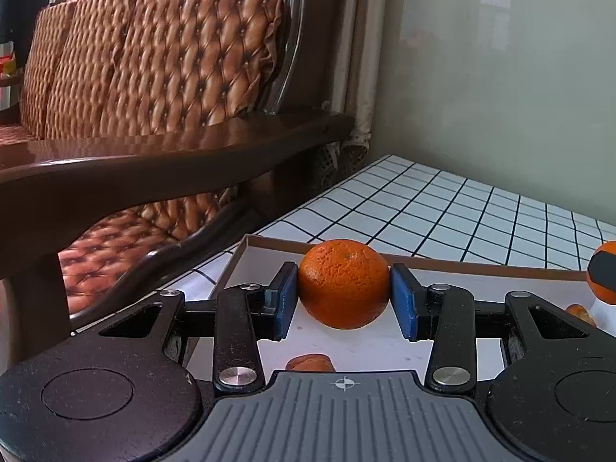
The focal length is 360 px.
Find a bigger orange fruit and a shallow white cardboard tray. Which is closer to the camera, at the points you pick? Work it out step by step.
Bigger orange fruit: pixel (344, 287), depth: about 12.7 cm
Shallow white cardboard tray: pixel (373, 346), depth: about 23.6 cm
Compare the depths: 12.7 < 23.6
Answer: bigger orange fruit
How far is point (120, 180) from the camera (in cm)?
25.7
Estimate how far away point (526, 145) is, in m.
0.553
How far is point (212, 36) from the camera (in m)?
0.547
